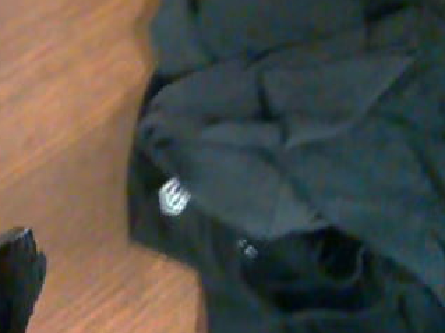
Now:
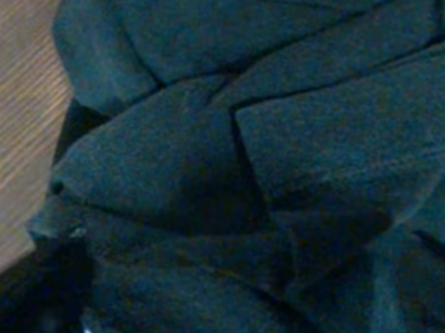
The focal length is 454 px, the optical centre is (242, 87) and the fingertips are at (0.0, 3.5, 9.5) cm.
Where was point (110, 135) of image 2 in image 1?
[190, 82]
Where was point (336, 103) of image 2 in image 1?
[313, 76]
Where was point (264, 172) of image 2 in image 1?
[272, 103]
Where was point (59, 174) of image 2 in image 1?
[158, 101]
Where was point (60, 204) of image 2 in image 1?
[161, 113]
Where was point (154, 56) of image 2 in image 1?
[214, 46]
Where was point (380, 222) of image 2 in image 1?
[330, 131]
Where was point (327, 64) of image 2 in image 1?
[309, 57]
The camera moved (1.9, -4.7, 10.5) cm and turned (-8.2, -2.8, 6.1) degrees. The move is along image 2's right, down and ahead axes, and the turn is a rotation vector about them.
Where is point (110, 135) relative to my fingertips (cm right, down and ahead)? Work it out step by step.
Same point in image 1: (190, 82)
Lens distortion: small
With the camera's turn undone = (190, 82) rotated by (8.2, 2.8, -6.1) degrees = (208, 21)
Shift in y = 21 - 135 = -114 px
Pixels from centre = 21 - 87 = -66 px
Depth = (focal length · move down - pixels from centre · move ahead) / shift = (454 · (-4.7) - (-66) · 10.5) / (-114) = (-2133.8 - (-693)) / (-114) = -1440.8 / (-114) = 12.6 cm
Right of the camera = (x - centre x) · depth / focal length = (110 - 242) · 12.6 / 454 = -3.7 cm
Down from the camera = (y - centre y) · depth / focal length = (135 - 87) · 12.6 / 454 = 1.3 cm
From the fingertips = (right, down, depth) - fingertips = (-3.7, 1.3, 12.6) - (0.0, 3.5, 9.5) = (-3.7, -2.2, 3.1) cm
Between the fingers? no
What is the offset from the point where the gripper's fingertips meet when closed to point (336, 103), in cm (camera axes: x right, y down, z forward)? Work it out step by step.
Same point in image 1: (313, 76)
Lens distortion: small
With the camera's turn undone = (313, 76) rotated by (8.2, 2.8, -6.1) degrees = (332, 1)
Shift in y = 1 - 103 = -102 px
Pixels from centre = 1 - 87 = -86 px
Depth = (focal length · move down - pixels from centre · move ahead) / shift = (454 · (-4.7) - (-86) · 10.5) / (-102) = (-2133.8 - (-903)) / (-102) = -1230.8 / (-102) = 12.1 cm
Right of the camera = (x - centre x) · depth / focal length = (336 - 242) · 12.1 / 454 = 2.5 cm
Down from the camera = (y - centre y) · depth / focal length = (103 - 87) · 12.1 / 454 = 0.4 cm
From the fingertips = (right, down, depth) - fingertips = (2.5, 0.4, 12.1) - (0.0, 3.5, 9.5) = (2.5, -3.1, 2.6) cm
Between the fingers? no
